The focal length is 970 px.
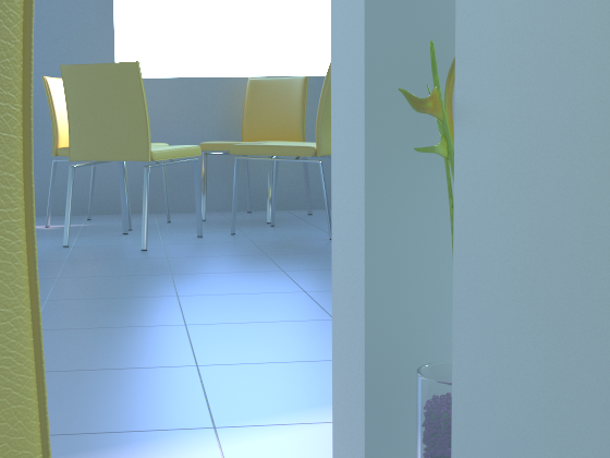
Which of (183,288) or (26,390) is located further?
(183,288)

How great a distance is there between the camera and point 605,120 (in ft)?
1.29

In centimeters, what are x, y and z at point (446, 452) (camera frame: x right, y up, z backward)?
(10, -15, -67)

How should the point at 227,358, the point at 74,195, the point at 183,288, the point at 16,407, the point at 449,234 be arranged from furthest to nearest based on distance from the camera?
the point at 74,195
the point at 183,288
the point at 227,358
the point at 449,234
the point at 16,407

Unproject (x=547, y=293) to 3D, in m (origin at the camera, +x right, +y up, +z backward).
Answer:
(0.11, -0.03, -0.45)

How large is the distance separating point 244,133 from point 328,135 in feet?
3.72

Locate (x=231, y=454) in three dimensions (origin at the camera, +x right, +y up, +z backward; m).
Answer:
(-0.10, -0.32, -1.36)

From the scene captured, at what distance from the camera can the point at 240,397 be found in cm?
164

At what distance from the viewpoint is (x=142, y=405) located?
1593 mm

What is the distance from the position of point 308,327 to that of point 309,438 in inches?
30.8

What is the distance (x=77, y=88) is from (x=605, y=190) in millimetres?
3386

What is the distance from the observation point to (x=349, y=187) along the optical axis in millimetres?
838

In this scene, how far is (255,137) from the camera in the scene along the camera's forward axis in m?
4.94

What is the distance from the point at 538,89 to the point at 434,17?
0.34 meters

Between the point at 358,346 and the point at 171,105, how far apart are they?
14.3ft

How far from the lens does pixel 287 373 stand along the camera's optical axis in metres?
1.80

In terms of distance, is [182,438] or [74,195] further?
[74,195]

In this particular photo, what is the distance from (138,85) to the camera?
3.52m

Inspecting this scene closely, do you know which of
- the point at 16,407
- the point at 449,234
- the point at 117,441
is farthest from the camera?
the point at 117,441

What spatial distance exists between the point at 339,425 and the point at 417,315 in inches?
6.4

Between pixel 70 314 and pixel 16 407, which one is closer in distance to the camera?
pixel 16 407

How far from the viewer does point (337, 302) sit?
0.90m

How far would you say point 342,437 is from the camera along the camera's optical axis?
89 cm
